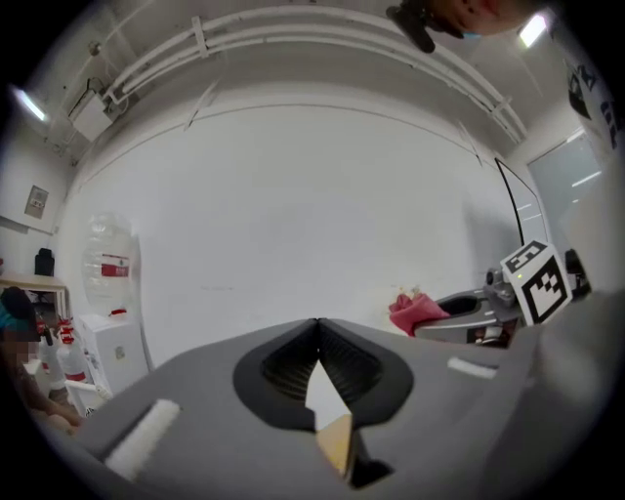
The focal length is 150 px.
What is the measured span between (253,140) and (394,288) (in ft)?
3.246

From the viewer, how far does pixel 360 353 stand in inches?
2.49

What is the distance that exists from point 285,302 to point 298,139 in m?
0.776

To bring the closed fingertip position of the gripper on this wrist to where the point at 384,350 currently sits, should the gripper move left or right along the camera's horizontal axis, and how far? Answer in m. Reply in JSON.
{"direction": "right", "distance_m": 0.027}

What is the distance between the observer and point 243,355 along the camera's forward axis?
5.5 centimetres

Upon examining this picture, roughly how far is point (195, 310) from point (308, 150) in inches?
34.71

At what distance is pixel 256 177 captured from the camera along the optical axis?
60.0cm

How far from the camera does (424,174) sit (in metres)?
0.674

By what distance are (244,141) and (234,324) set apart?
884 millimetres

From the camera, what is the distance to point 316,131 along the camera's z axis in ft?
2.205

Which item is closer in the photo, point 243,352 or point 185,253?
point 243,352

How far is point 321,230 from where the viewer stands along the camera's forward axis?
57.2cm

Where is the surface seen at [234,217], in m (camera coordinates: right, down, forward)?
(-0.331, -0.128, 0.563)

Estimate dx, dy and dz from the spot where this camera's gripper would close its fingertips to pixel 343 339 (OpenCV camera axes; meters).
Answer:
(0.009, 0.001, -0.033)

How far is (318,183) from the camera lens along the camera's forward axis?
61.0cm

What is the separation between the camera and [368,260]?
0.563 metres

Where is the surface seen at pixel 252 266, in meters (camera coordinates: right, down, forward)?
(-0.236, 0.070, 0.534)

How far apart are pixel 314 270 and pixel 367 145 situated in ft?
2.348

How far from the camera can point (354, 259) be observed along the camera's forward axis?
56.0cm

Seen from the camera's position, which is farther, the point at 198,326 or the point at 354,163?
the point at 354,163

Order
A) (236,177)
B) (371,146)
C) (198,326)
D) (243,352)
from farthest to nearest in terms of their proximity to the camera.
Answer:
(371,146)
(236,177)
(198,326)
(243,352)

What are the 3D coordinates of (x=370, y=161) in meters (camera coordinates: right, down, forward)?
(0.285, -0.437, 0.654)

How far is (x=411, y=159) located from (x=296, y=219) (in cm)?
76.0

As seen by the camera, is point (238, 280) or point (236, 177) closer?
point (238, 280)

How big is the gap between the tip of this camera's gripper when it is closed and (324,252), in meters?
0.451

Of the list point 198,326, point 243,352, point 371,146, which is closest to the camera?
point 243,352

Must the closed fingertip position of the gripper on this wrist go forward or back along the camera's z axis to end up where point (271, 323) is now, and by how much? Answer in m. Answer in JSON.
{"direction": "forward", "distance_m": 0.390}
